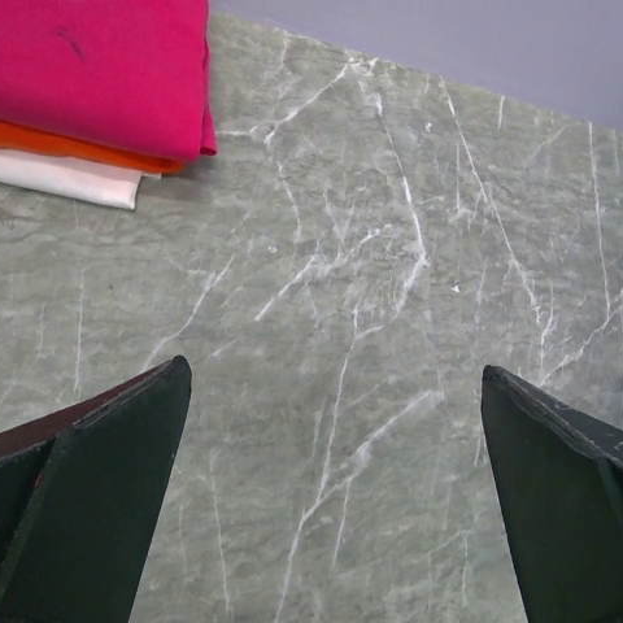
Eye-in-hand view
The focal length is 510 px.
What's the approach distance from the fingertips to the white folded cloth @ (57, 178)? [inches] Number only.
8.8
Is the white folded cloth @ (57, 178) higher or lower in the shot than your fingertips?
higher
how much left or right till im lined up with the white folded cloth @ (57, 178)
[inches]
8.3 left
